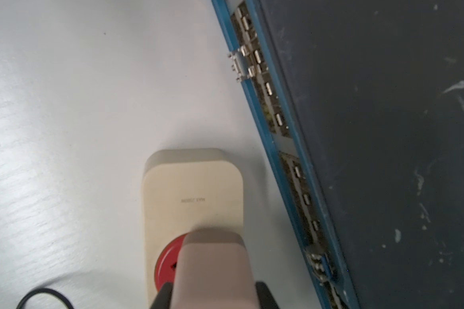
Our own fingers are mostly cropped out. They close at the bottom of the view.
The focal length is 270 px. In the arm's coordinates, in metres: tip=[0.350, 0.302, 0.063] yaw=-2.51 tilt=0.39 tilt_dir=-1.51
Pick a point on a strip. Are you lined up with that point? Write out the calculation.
Strip: pixel (190, 188)
Spot straight below the gripper: (214, 295)
Error right in the picture ≈ -0.005 m
Error up in the picture ≈ 0.030 m
Picture right, in the arm's axes = (cos(yaw), sin(yaw)) = (cos(-2.51), sin(-2.51)) = (-0.807, -0.590)
Picture up, in the arm's axes = (-sin(yaw), cos(yaw)) = (0.590, -0.807)
Move = error right * picture right + error up * picture up = -0.005 * (-0.807, -0.590) + 0.030 * (0.590, -0.807) = (0.022, -0.021) m
Goal = tip + move = (0.350, 0.302) + (0.022, -0.021) = (0.372, 0.281) m
Length of the move = sqrt(0.022^2 + (-0.021)^2) = 0.030 m
Lined up (within 0.02 m)? 0.030 >= 0.02, so no
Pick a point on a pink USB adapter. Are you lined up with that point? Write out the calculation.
Pink USB adapter: pixel (216, 279)
Spot straight below the gripper: (214, 295)
Error right in the picture ≈ -0.002 m
Error up in the picture ≈ 0.015 m
Picture right, in the arm's axes = (cos(yaw), sin(yaw)) = (cos(-2.51), sin(-2.51)) = (-0.807, -0.590)
Picture up, in the arm's axes = (-sin(yaw), cos(yaw)) = (0.590, -0.807)
Move = error right * picture right + error up * picture up = -0.002 * (-0.807, -0.590) + 0.015 * (0.590, -0.807) = (0.010, -0.011) m
Goal = tip + move = (0.350, 0.302) + (0.010, -0.011) = (0.360, 0.291) m
Length of the move = sqrt(0.010^2 + (-0.011)^2) = 0.015 m
Lined up (within 0.02 m)? 0.015 < 0.02, so yes
